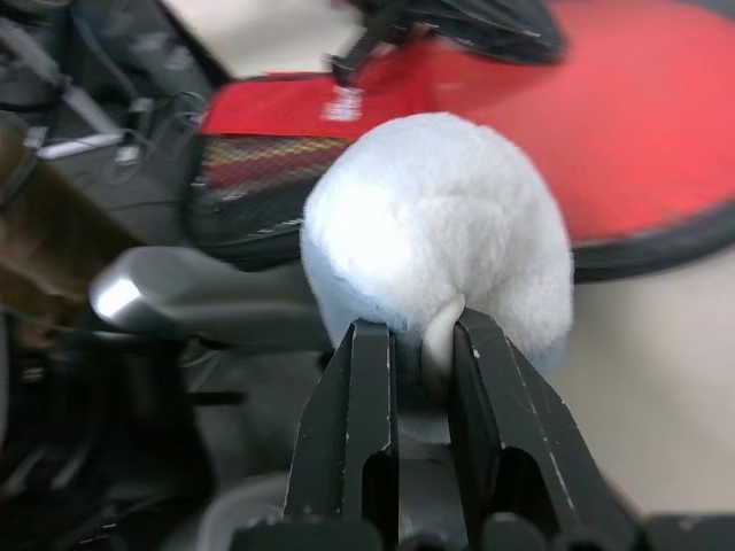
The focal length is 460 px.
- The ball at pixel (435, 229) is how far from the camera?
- 8.5 cm.
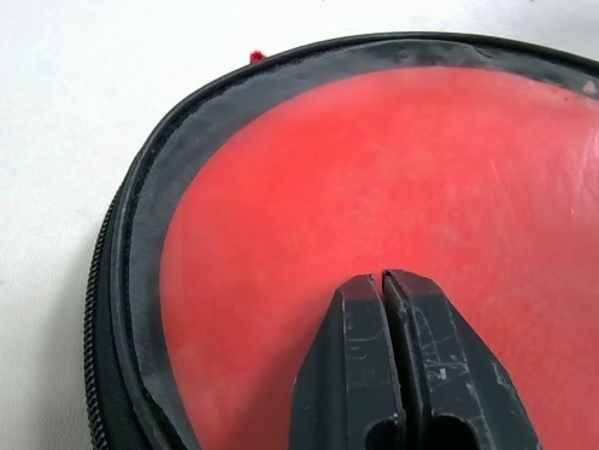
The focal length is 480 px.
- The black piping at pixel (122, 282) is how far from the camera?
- 10.1 cm.
